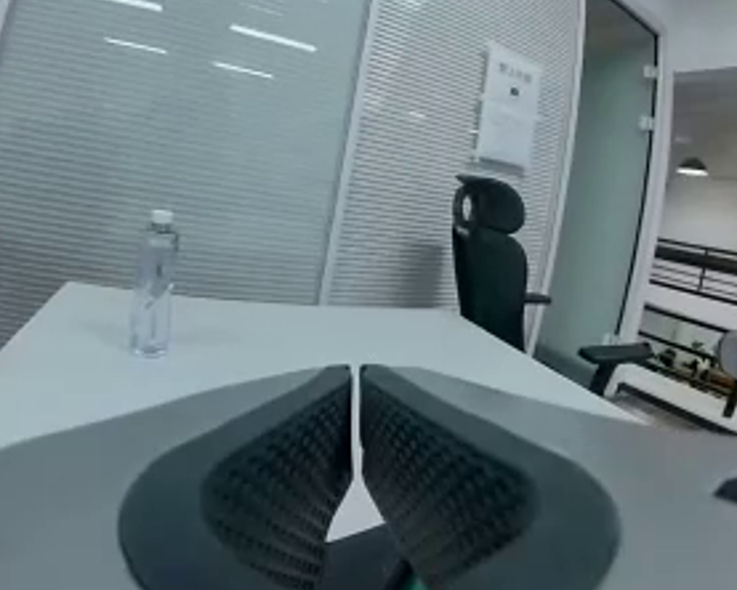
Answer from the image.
What's the range from the camera to the spot at pixel column 275, row 365 in millimetres?
700
What's the range from the camera to the spot at pixel column 546, row 272 in millimetres?
1801
What's the range from the camera to the spot at pixel column 602, row 224 in millimetres?
2277
What's the range from the camera to the spot at pixel column 514, row 216 in millimetres?
1054
What's the range from the camera to the spot at pixel column 525, row 150 in millimetres?
1544
